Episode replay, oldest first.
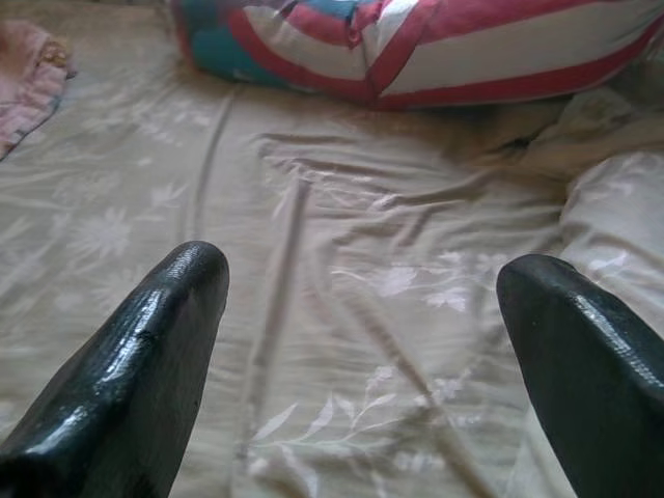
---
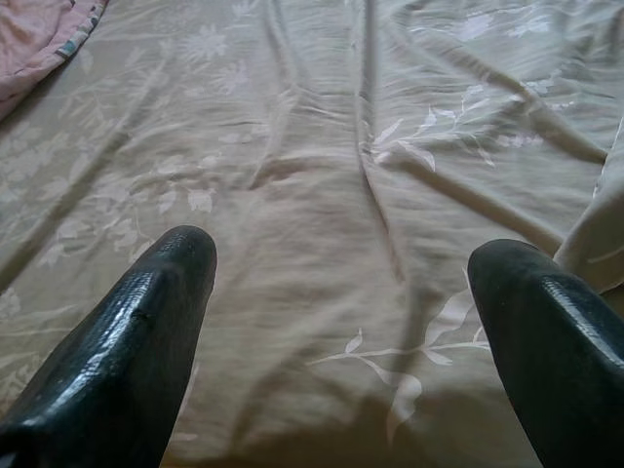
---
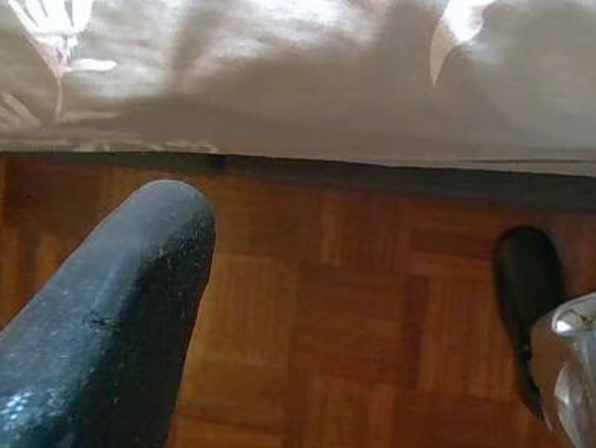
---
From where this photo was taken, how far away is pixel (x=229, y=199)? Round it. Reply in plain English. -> About 30 inches.
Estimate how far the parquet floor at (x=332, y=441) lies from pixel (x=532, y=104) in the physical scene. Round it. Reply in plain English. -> ~23 inches
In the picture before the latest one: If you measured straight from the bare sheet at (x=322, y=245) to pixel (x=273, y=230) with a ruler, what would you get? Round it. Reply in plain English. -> They're about 2 inches apart.
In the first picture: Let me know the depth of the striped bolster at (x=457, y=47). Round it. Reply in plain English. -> Depth: 25 inches.
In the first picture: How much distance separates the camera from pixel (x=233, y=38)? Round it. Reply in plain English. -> The depth is 31 inches.
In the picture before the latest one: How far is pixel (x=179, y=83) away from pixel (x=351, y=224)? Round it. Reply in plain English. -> 14 inches or so.
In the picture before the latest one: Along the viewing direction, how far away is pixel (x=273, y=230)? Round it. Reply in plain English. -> About 15 inches.
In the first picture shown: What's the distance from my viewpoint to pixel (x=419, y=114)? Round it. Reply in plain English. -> The camera is 30 inches from pixel (x=419, y=114).
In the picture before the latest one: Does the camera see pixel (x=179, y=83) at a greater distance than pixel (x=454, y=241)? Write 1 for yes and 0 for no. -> 1
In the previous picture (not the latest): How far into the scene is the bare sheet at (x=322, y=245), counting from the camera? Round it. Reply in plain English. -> Around 14 inches.
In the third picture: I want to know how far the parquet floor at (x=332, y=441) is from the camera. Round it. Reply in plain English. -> It's 30 inches away.
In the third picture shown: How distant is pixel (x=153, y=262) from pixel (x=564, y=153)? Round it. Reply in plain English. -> Around 10 inches.
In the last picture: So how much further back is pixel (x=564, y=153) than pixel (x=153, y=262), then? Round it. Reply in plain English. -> The gap is 8 inches.
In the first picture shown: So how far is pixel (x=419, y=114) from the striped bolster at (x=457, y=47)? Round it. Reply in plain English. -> Approximately 6 inches.
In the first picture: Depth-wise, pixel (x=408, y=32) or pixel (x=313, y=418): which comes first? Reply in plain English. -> It's pixel (x=313, y=418).
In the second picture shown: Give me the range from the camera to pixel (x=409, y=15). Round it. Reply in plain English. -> The camera is 21 inches from pixel (x=409, y=15).
